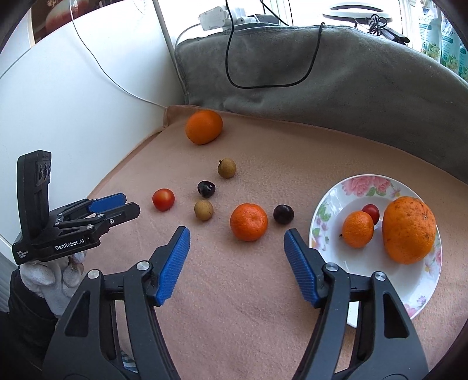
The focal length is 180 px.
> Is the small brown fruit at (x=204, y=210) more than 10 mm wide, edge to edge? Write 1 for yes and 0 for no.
1
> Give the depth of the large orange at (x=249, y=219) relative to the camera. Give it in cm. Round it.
18 cm from the camera.
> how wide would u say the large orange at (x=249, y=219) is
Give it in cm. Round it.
About 4 cm, judging by the image.
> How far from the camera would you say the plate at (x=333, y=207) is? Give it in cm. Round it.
It's 17 cm away.
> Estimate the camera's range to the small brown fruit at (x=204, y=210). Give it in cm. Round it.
I'd estimate 22 cm.
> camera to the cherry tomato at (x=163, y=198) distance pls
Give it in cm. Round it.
Depth: 24 cm.
